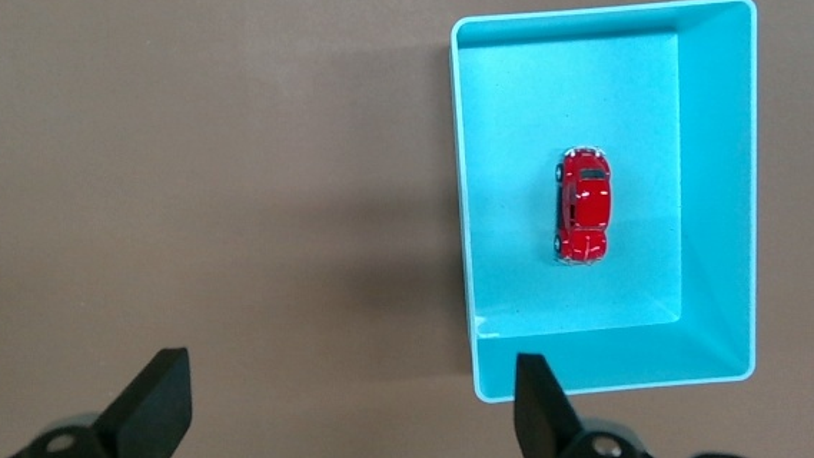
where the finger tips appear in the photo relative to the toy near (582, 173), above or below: below
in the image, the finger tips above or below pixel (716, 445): above
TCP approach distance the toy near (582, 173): 35 centimetres
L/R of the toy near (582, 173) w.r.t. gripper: right
